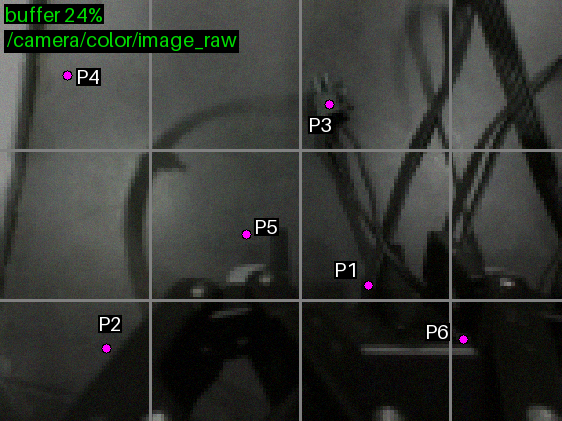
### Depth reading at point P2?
Approximately 203 mm.

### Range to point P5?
It's 204 mm away.

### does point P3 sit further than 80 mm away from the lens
Yes.

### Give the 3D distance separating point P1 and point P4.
It's about 179 mm.

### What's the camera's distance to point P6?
Depth: 195 mm.

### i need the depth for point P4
The camera is 213 mm from point P4.

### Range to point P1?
About 199 mm.

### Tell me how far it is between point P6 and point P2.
Straight line: 165 mm.

